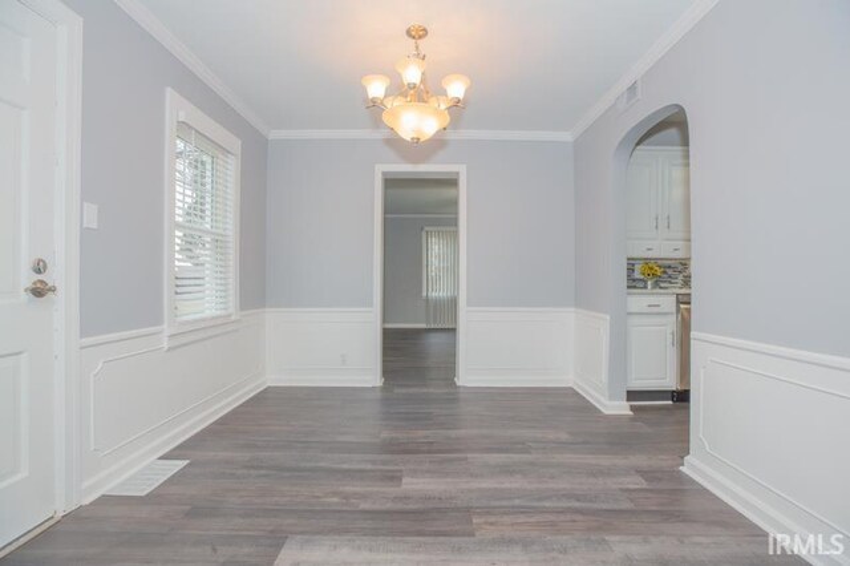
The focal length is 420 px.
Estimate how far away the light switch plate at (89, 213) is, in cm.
206.1
